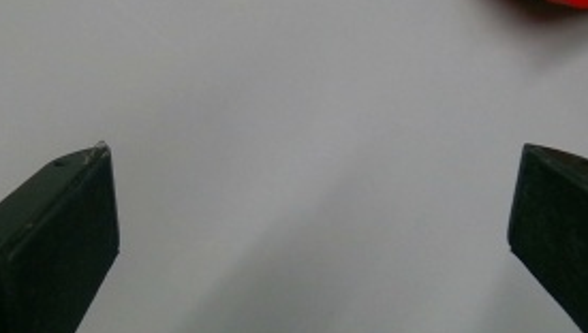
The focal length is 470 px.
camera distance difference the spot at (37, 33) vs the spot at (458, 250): 4.9 cm.
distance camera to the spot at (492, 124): 17.9 cm.
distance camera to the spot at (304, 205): 16.1 cm.
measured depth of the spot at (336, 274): 14.9 cm.
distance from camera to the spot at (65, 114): 17.9 cm.
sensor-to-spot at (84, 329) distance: 13.9 cm.
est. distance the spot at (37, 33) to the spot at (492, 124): 19.9 cm.
